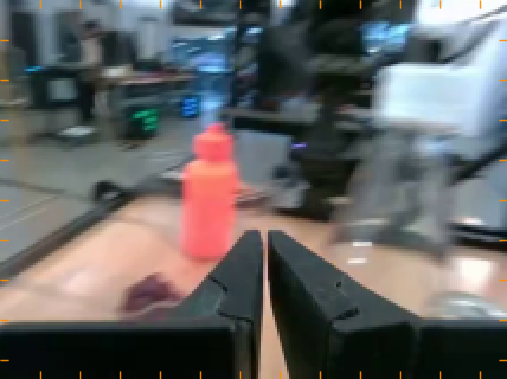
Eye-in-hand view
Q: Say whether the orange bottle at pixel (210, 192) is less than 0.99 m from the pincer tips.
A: Yes
